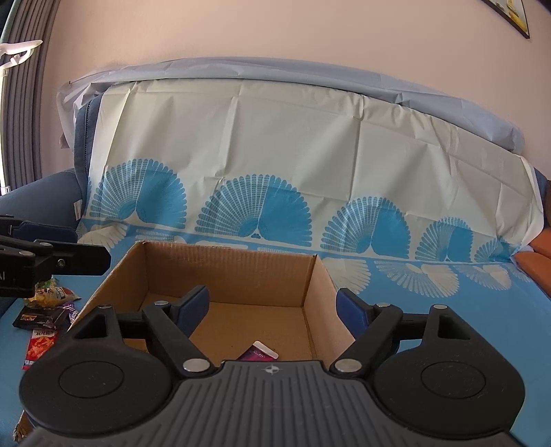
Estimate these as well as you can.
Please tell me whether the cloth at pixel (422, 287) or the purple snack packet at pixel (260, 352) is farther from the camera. the cloth
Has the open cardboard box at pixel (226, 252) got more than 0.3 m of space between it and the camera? yes
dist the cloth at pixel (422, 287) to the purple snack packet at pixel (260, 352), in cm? 44.1 cm
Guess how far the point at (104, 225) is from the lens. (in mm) 530 mm
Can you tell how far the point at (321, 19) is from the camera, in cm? 61.2 cm
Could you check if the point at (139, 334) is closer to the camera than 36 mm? no
